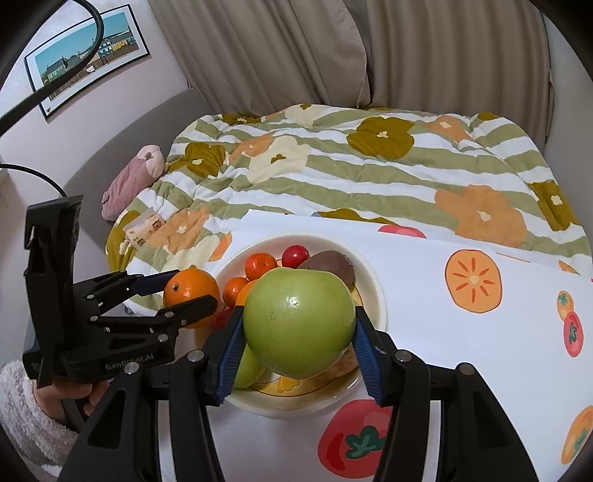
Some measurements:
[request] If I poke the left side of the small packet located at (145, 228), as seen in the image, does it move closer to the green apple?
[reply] yes
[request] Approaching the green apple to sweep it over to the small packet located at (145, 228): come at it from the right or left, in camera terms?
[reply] right
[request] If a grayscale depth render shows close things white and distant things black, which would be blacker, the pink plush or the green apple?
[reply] the pink plush
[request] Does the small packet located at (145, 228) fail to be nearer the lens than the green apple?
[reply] yes
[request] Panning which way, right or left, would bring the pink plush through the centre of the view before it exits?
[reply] left
